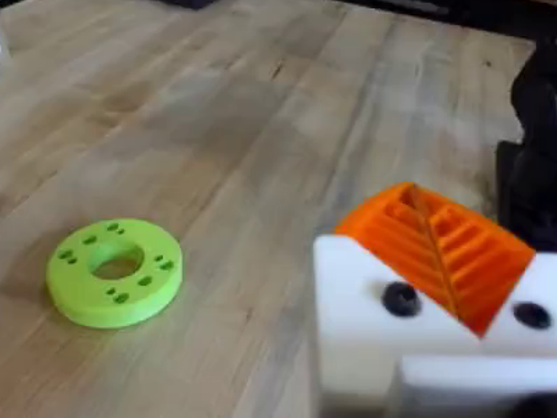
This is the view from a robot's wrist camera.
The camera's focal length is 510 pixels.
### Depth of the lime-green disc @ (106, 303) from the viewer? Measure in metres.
0.318 metres

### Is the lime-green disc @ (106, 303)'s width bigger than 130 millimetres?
nope

